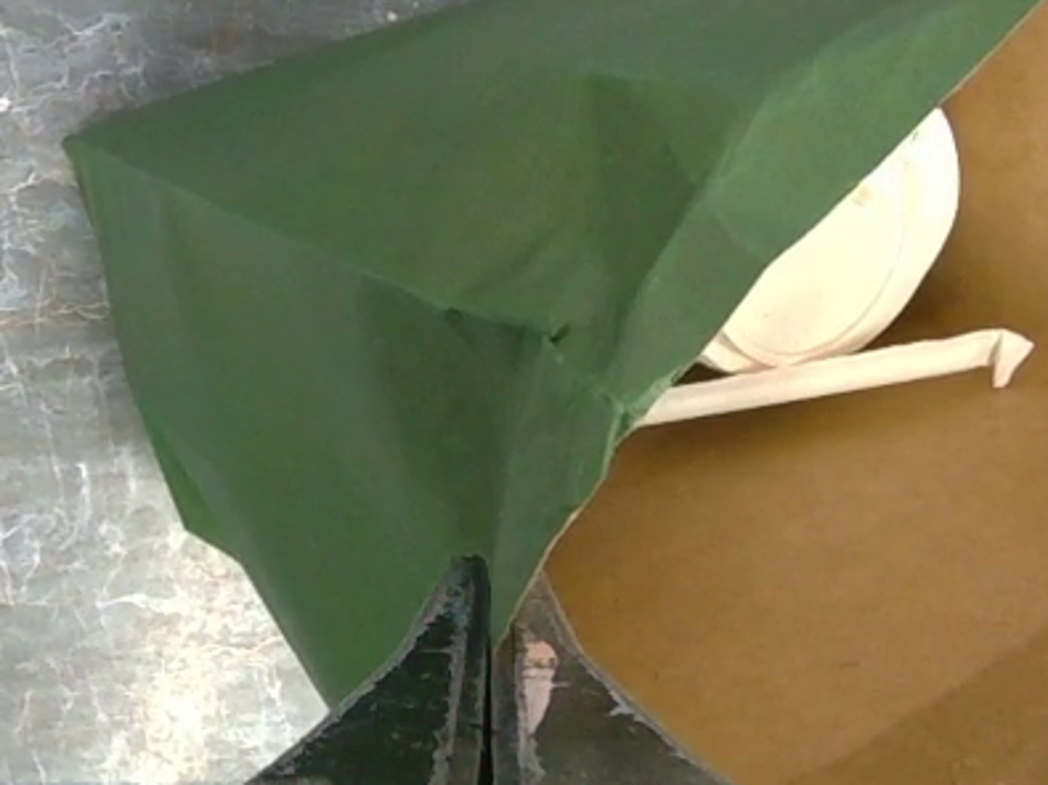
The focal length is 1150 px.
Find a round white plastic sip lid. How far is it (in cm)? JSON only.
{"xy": [837, 290], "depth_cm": 30.7}
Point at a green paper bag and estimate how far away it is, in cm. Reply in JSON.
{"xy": [953, 590], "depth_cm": 25.8}
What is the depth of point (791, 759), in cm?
22.3
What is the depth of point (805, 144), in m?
0.121
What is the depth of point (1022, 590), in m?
0.253
